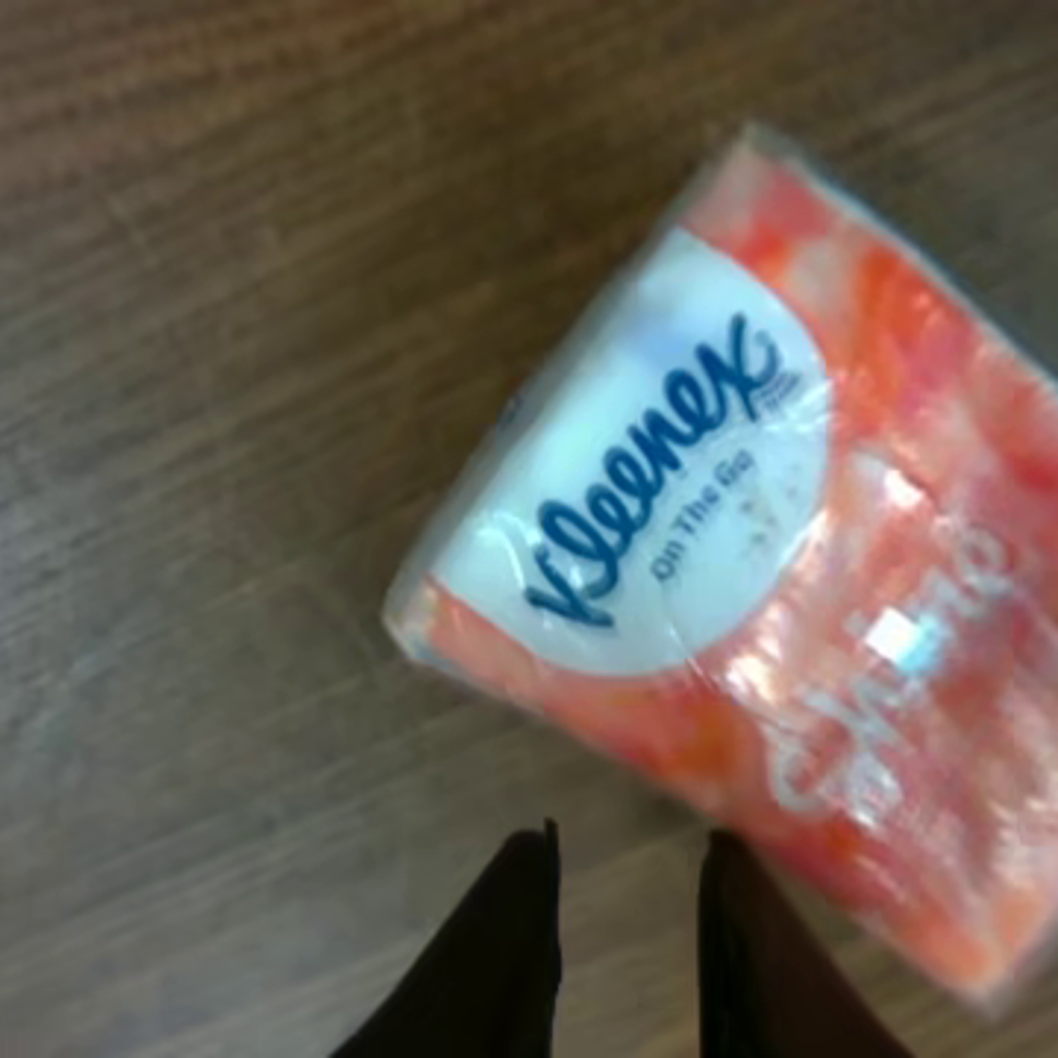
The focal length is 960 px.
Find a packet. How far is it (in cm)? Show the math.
Pixel: (803, 556)
Endpoints: (686, 801), (1039, 372)
Apparent span = √((1039 - 686)² + (801 - 372)²) = 556 px
Physical span ≈ 4.9 cm
Depth = focal length · physical span / apparent span = 960 · 4.9 / 556 = 8.5 cm
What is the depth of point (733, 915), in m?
0.073
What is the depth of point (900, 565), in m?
0.084
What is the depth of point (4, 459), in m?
0.100
